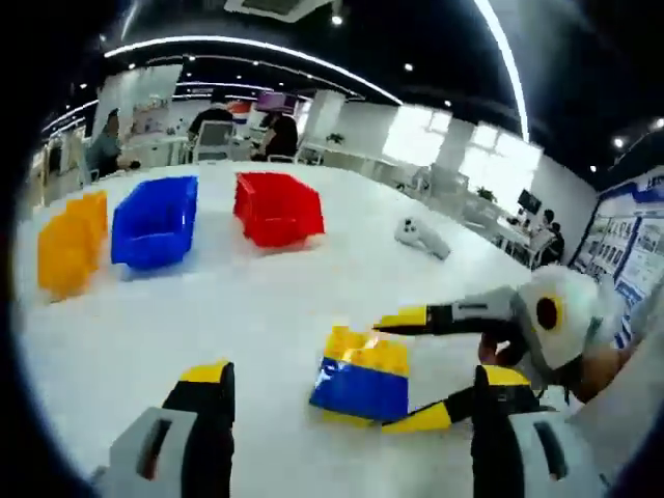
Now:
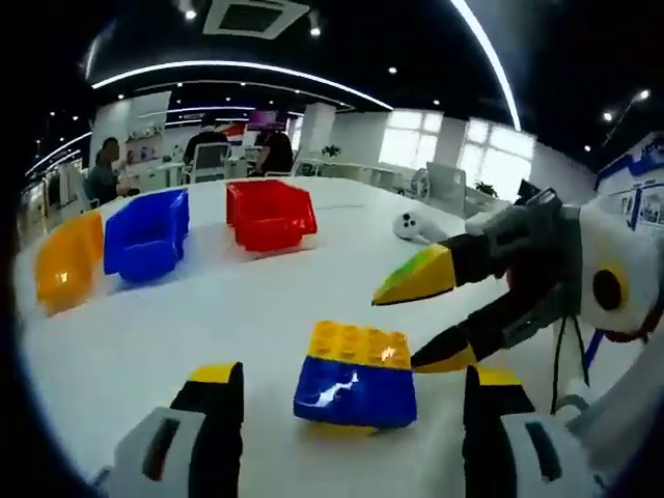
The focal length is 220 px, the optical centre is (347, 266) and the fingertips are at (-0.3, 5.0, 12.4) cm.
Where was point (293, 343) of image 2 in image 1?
[295, 349]
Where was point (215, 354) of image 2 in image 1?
[219, 354]
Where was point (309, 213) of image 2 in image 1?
[318, 214]
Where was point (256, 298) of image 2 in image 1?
[266, 297]
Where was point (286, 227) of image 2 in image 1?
[295, 227]
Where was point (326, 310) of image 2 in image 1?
[330, 314]
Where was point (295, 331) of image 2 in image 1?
[299, 337]
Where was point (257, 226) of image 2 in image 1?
[268, 224]
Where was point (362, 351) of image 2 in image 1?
[369, 358]
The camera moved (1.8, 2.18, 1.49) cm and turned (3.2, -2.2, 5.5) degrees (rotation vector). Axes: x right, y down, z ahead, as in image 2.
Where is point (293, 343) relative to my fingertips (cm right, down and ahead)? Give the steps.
In image 1: (295, 349)
Lens distortion: too large to triangulate
Depth by eye ≈ 16.9 cm
Right of the camera ≈ -4.5 cm
Down from the camera ≈ 6.4 cm
Offset = (right, down, depth) − fingertips = (-4.5, 6.4, 16.9) − (-0.3, 5.0, 12.4) = (-4.2, 1.4, 4.5) cm
Would the fingertips close on that exact spot? no
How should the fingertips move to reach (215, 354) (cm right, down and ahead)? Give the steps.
In image 1: (219, 354)
Lens distortion: too large to triangulate
Depth by eye ≈ 14.0 cm
Right of the camera ≈ -10.4 cm
Down from the camera ≈ 6.9 cm
Offset = (right, down, depth) − fingertips = (-10.4, 6.9, 14.0) − (-0.3, 5.0, 12.4) = (-10.1, 1.9, 1.6) cm
Would the fingertips close on that exact spot? no
